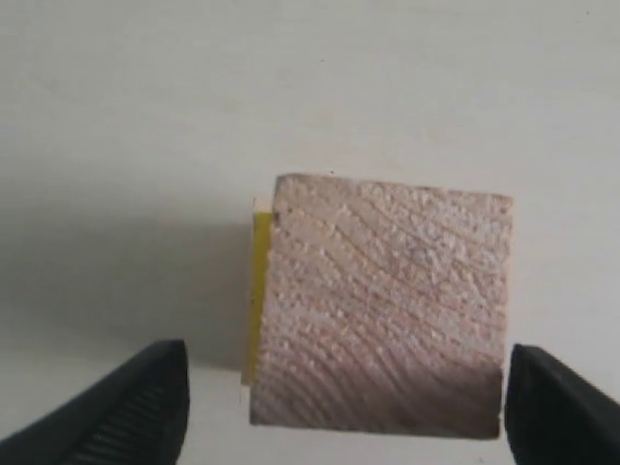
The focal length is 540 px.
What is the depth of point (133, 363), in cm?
10.2
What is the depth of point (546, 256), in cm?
31.6
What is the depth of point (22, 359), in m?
0.269
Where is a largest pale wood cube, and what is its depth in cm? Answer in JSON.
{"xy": [383, 328], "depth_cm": 10.6}
